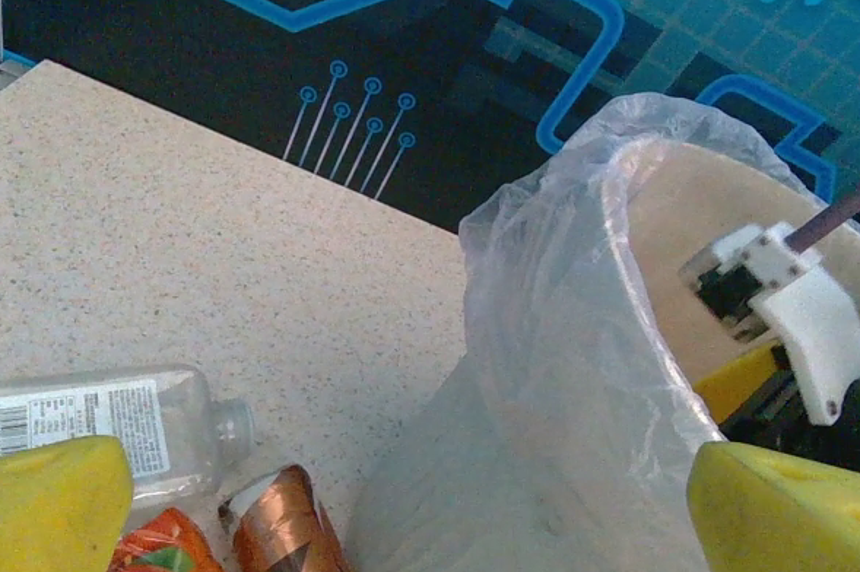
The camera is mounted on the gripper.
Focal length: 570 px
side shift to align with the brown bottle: left 6.5 centimeters
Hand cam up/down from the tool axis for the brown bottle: down
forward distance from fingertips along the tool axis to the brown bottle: 13.7 centimeters
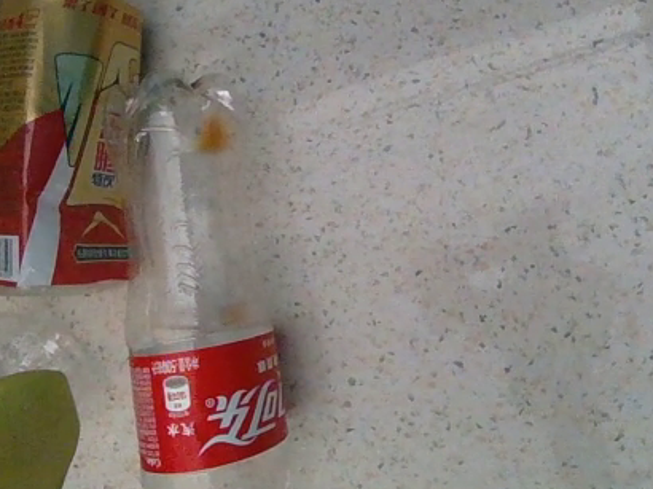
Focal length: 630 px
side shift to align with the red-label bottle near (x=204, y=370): left 6.7 centimeters
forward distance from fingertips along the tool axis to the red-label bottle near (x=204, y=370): 11.4 centimeters
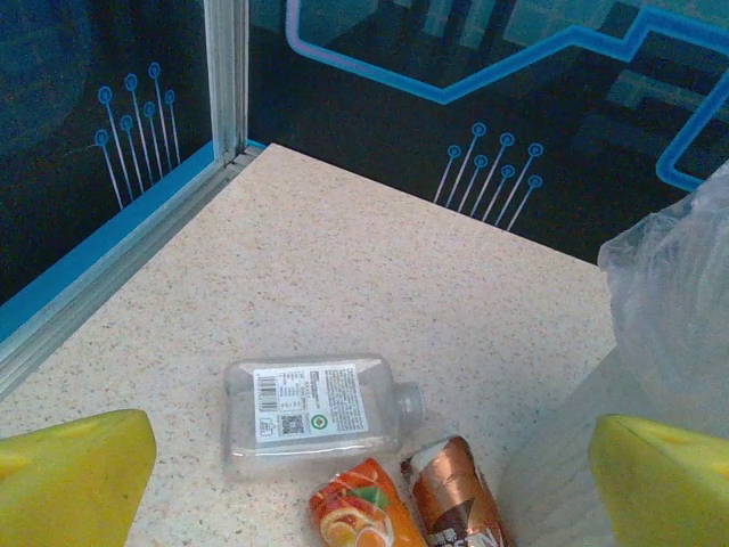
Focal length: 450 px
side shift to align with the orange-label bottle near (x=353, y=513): left 1.1 centimeters
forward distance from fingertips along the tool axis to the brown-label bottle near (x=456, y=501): 13.6 centimeters
